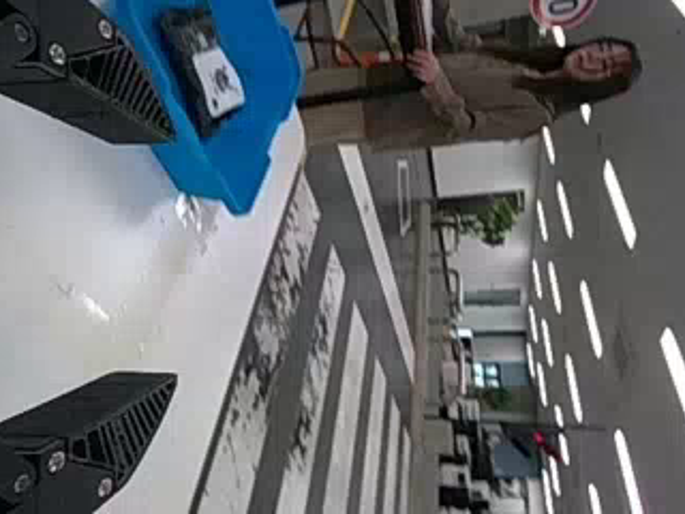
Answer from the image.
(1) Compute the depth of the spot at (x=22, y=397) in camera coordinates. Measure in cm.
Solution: Roughly 32.4 cm.
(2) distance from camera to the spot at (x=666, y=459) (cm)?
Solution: Its depth is about 450.0 cm.
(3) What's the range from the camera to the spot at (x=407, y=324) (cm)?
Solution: Its depth is about 702.2 cm.
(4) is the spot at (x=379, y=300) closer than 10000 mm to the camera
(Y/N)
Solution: Y
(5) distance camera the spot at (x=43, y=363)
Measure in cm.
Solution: Somewhere near 34.0 cm.
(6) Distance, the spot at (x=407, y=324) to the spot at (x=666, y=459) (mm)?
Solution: Somewhere around 3455 mm.
